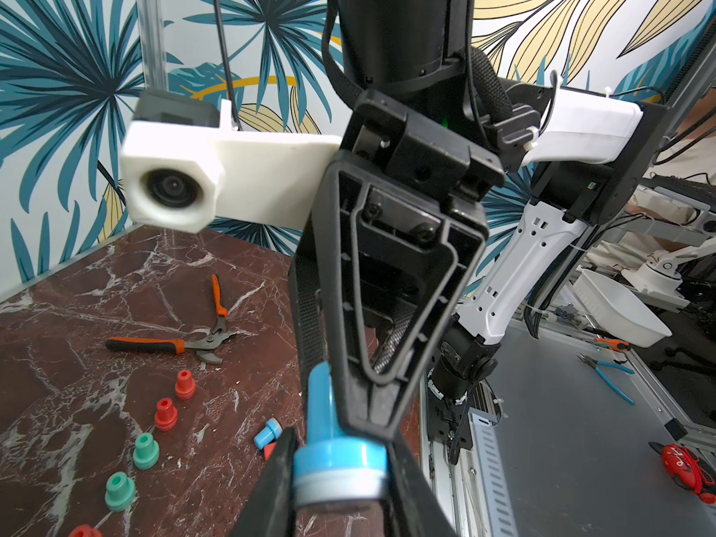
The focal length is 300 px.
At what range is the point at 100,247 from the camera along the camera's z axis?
0.618 metres

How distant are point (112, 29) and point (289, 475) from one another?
2.726 ft

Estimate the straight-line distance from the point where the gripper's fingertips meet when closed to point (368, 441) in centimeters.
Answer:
2.2

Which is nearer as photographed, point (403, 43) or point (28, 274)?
point (403, 43)

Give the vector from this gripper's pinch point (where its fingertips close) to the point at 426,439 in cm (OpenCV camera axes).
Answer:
(11.2, 20.1, 38.5)

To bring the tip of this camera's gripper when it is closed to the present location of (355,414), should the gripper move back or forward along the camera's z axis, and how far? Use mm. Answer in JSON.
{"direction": "back", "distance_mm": 19}

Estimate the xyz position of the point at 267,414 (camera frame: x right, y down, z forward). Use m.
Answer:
(-0.136, 0.203, 0.440)

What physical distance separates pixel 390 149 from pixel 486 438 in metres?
0.536

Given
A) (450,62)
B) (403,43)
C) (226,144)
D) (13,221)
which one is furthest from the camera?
(13,221)

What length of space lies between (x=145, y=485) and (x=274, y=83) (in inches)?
27.29

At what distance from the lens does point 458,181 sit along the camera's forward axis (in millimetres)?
115

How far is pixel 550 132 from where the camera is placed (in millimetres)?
252

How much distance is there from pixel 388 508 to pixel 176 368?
1.596ft

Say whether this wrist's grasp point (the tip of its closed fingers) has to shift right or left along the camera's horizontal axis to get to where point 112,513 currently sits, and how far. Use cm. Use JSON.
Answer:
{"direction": "left", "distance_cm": 25.8}

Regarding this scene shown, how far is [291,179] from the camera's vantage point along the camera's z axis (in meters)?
0.130

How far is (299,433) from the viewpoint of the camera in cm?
43.1

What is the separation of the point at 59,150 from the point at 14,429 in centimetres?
45.0

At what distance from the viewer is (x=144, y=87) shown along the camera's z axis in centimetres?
66.7

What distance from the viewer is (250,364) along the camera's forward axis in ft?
1.631

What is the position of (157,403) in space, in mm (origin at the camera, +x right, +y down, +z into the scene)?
(-282, 178, 406)

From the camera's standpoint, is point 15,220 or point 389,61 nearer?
point 389,61

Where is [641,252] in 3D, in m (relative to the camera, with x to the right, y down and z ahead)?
(1.045, -0.055, 1.178)

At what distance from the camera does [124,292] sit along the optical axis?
53.9 centimetres

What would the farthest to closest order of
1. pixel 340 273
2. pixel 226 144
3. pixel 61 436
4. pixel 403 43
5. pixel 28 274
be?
pixel 28 274
pixel 61 436
pixel 403 43
pixel 226 144
pixel 340 273

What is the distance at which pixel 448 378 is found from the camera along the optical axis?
20.31 inches

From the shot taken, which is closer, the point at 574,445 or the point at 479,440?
the point at 479,440

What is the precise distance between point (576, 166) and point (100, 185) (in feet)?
2.816
